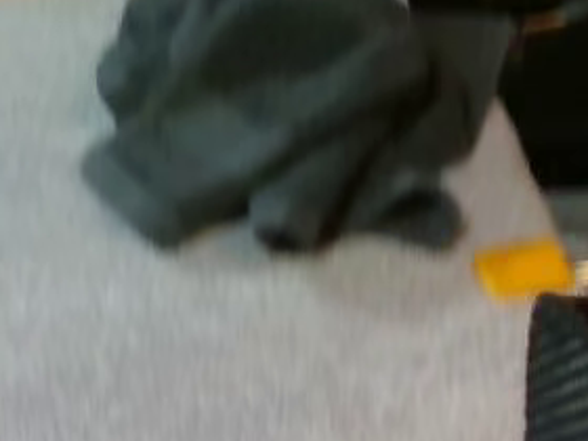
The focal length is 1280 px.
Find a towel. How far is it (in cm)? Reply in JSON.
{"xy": [276, 93], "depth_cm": 55.3}
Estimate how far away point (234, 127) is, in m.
0.551
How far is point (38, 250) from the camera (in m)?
0.545
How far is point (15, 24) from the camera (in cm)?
69.8
